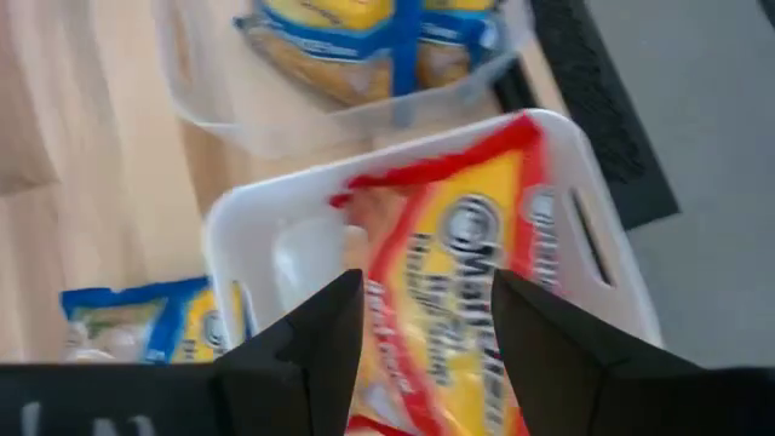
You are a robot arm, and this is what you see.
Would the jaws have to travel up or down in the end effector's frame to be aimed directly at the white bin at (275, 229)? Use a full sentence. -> In the end effector's frame, pointing straight at the white bin at (275, 229) requires the gripper to move down.
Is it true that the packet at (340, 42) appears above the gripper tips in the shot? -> Yes.
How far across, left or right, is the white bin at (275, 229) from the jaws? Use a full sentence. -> I need to move sideways to line up with the white bin at (275, 229), and the move is 9.0 centimeters to the left.
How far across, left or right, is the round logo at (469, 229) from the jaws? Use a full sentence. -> I need to move sideways to line up with the round logo at (469, 229), and the move is 2.4 centimeters to the right.
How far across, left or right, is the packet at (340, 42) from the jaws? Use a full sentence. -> I need to move sideways to line up with the packet at (340, 42), and the move is 3.9 centimeters to the left.
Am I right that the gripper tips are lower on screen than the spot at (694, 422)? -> No.
